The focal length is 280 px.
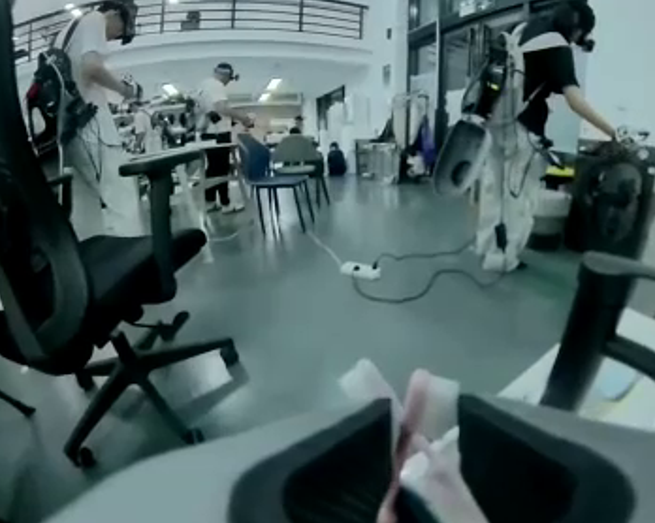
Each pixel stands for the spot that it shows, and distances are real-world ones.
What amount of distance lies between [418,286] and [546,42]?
4.457ft

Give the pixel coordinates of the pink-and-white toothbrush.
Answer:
[416,422]

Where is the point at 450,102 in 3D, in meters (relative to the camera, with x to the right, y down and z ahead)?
(1.701, -2.410, 3.605)

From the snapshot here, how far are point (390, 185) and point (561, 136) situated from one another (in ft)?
8.105

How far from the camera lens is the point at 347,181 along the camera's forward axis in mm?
4644

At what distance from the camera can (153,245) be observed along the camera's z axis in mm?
692

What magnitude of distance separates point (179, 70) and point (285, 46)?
192.6cm

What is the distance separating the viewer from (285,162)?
2846 mm

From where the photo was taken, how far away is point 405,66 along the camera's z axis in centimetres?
427.4

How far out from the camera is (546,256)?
151.8 centimetres

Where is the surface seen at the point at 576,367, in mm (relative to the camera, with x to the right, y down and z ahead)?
(185, 87, 156)

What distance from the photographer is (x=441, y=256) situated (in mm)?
1688

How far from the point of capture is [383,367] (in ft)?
3.095

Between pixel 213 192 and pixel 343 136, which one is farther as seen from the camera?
pixel 343 136

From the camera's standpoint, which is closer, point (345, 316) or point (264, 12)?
point (345, 316)

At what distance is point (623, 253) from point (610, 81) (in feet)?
5.304

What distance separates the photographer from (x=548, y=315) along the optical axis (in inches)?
39.85

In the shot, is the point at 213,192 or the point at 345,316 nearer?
the point at 345,316
